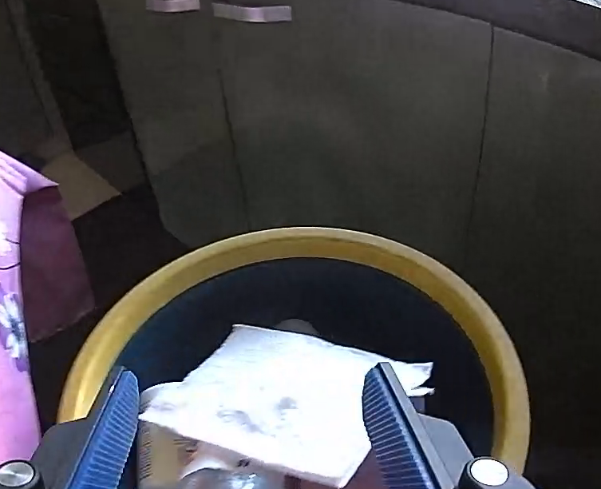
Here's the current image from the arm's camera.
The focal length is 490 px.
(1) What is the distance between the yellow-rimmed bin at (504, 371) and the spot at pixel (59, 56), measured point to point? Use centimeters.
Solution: approximately 135.1 centimeters
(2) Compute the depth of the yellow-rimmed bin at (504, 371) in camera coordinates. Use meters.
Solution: approximately 0.219 meters
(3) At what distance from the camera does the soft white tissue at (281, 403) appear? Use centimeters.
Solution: approximately 20.7 centimeters
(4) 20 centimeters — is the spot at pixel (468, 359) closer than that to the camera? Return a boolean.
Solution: false
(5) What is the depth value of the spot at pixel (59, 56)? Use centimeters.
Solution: approximately 117.3 centimeters
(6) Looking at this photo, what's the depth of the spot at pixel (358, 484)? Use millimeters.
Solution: approximately 180 millimeters
